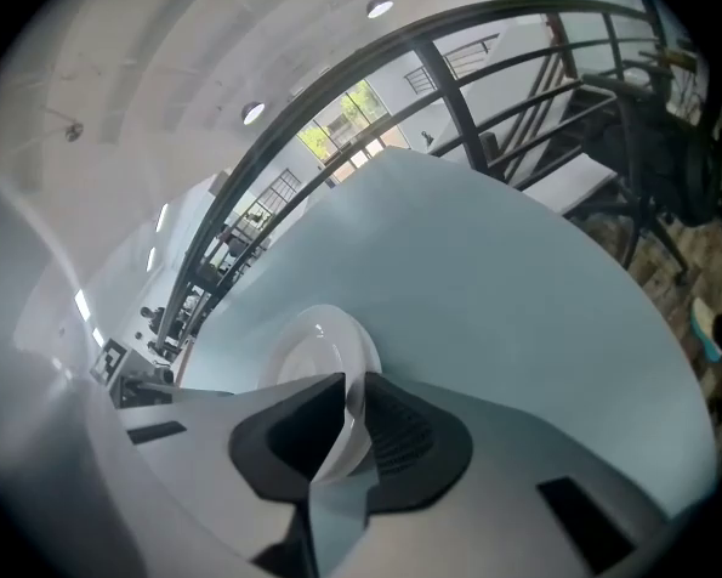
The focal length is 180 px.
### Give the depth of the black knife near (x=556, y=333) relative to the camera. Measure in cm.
Black knife not visible

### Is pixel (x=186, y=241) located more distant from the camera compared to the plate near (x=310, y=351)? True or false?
True

